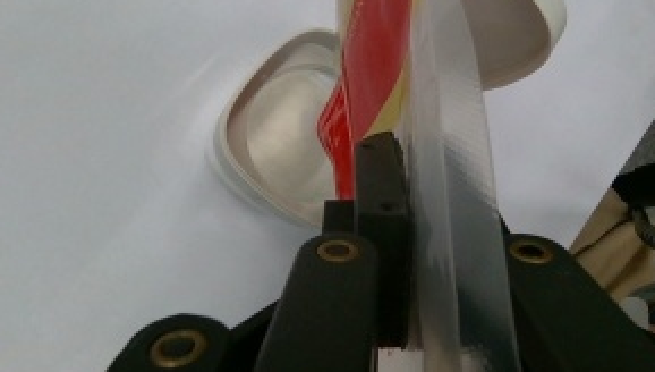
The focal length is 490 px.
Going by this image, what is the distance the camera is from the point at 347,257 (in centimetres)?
7.6

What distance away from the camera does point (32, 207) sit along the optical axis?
0.264 metres

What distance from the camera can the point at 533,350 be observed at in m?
0.062

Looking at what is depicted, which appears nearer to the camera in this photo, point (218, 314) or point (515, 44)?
point (515, 44)

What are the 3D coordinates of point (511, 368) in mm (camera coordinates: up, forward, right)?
(-23, 62, 23)

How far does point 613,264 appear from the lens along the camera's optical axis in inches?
15.83

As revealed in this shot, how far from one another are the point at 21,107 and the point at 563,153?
1.145ft

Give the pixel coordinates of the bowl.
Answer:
[270, 139]

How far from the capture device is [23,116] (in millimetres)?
263

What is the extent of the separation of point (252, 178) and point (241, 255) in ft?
0.363

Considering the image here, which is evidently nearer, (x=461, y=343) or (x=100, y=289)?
(x=461, y=343)

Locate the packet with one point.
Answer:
(447, 123)

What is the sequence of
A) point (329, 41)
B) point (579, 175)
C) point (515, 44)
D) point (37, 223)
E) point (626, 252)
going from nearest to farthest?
point (515, 44)
point (329, 41)
point (37, 223)
point (579, 175)
point (626, 252)

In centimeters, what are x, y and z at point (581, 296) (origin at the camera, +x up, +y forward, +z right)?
(-1.5, 6.5, 3.4)

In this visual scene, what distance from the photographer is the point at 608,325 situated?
0.197ft

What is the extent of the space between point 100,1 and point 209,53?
6.3 cm

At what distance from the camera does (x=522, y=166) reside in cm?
34.8

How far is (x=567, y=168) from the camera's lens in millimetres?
358

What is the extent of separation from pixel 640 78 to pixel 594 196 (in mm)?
106
